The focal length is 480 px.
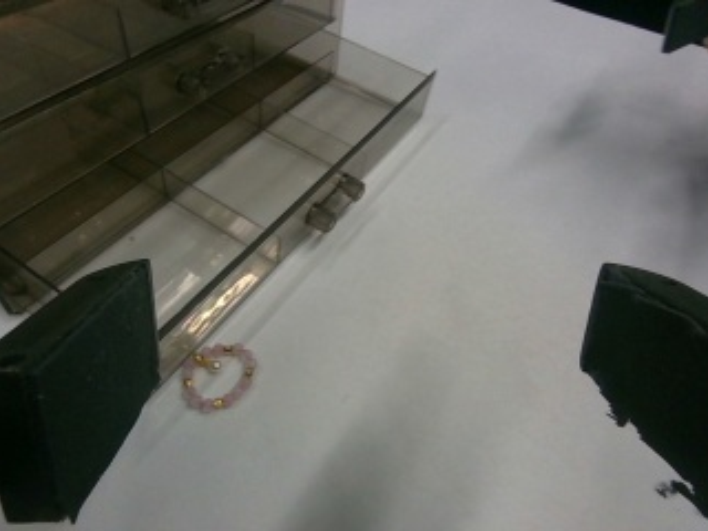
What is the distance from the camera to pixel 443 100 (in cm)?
31.1

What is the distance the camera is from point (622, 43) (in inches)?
15.58

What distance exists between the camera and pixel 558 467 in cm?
17.1

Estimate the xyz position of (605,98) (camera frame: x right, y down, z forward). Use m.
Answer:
(0.171, -0.114, 0.338)

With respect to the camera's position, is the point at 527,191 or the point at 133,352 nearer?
the point at 133,352

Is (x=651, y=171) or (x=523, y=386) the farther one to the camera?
(x=651, y=171)

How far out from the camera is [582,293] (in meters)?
0.224

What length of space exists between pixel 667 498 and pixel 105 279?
0.629 feet

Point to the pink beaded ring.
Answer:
(220, 375)

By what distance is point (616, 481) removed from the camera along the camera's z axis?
0.172 metres

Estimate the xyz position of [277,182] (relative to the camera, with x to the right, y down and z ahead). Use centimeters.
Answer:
(-3.9, -4.2, 24.2)

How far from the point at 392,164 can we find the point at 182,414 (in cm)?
16.8

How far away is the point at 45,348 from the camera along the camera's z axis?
0.061 metres

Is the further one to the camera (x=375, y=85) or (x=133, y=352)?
(x=375, y=85)

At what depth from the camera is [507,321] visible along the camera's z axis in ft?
0.682

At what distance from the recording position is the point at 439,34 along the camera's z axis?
0.368 metres

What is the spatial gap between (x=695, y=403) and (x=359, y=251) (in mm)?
160

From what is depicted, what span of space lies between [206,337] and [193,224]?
2.44 inches
